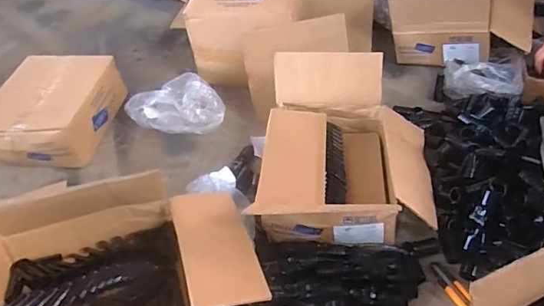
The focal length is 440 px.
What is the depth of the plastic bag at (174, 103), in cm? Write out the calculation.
Opposite edges: (124, 106), (225, 106)
True size ≈ 27.5 cm
Apparent size = 225 - 124 = 101 px
Distance from the camera = focal length * true size / apparent size = 440 * 27.5 / 101 = 119.8 cm
